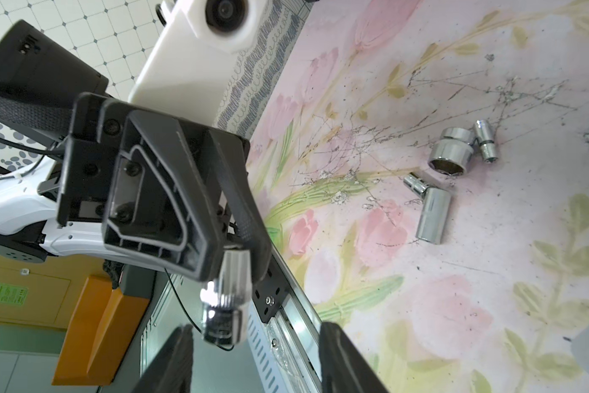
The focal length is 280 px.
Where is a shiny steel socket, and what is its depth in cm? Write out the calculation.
Position in the image: (488, 149)
Opposite edges: (480, 120), (492, 162)
Size in pixels = sqrt((492 - 480)**2 + (162 - 120)**2) = 44 px
Real size ~ 3.9 cm
Depth = focal length * real size / size in pixels = 280 * 3.9 / 44 = 24.8 cm
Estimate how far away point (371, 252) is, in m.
0.319
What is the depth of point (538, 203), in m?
0.212
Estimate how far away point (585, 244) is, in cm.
18.7
